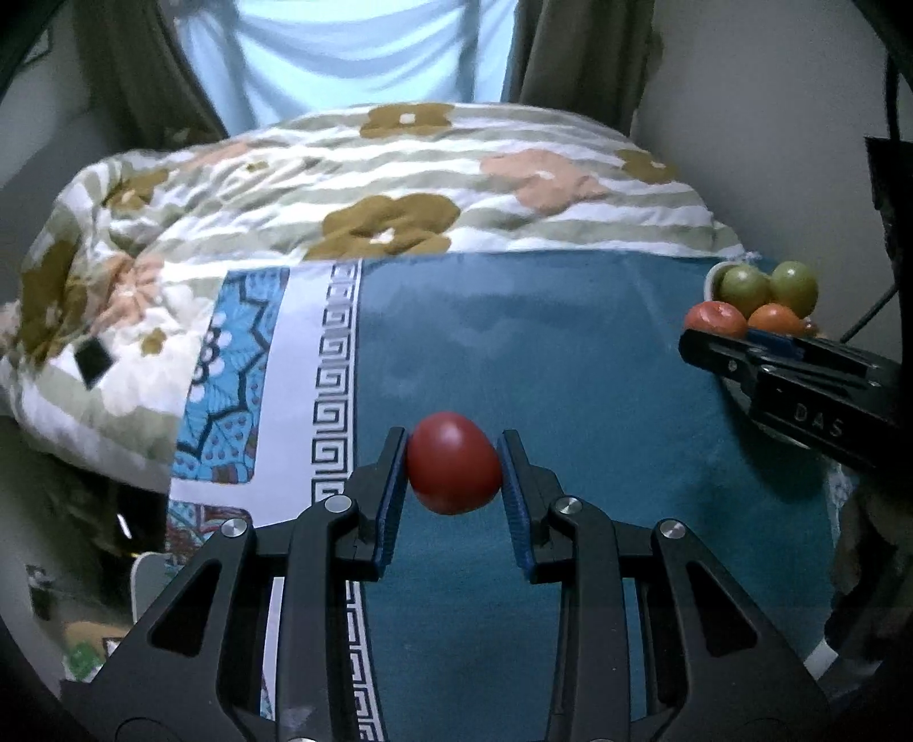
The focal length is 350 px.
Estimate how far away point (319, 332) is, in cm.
23.6
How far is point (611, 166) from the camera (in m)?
0.793
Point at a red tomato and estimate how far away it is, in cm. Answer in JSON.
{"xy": [454, 463], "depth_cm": 10.2}
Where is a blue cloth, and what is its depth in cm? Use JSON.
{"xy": [571, 354], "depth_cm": 23.6}
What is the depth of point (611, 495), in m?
0.181
